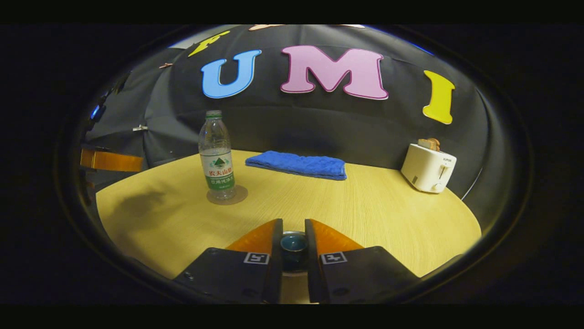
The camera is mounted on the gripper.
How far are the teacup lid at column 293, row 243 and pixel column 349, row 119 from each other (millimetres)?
512 millimetres
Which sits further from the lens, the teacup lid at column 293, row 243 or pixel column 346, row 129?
pixel column 346, row 129
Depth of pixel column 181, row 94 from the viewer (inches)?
23.3 inches
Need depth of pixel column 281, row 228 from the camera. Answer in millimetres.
122 millimetres
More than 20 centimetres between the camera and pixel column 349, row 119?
yes
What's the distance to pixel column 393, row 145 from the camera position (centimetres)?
47.9 centimetres
